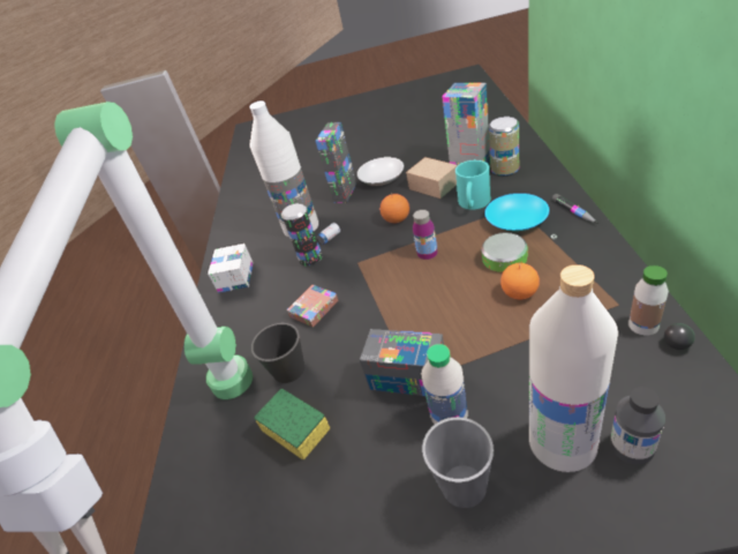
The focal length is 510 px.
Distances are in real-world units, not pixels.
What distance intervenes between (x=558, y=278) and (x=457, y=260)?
0.647 feet

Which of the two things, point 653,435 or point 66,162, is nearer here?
point 66,162

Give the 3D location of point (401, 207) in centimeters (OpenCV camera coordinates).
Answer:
(7.2, -15.5, 112.5)

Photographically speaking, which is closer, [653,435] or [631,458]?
[653,435]

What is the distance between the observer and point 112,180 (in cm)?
63.4

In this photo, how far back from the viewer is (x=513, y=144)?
3.813 feet

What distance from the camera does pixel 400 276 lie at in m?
1.024

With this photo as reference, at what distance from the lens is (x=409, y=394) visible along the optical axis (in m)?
0.808

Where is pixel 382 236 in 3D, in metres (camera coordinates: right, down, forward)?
(0.029, -0.092, 1.139)

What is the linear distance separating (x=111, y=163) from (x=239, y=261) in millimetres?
472

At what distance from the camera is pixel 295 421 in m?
0.769

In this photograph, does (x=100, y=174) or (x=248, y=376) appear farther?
(x=248, y=376)

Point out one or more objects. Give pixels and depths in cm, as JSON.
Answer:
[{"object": "box", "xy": [397, 360], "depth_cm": 76.5}, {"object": "can", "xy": [504, 146], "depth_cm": 116.0}]

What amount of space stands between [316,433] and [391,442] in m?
0.114

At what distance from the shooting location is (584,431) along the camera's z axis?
0.607 m

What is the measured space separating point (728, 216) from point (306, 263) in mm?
820

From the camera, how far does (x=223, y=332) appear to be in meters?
0.821

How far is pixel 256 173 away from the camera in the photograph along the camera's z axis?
1.493 metres
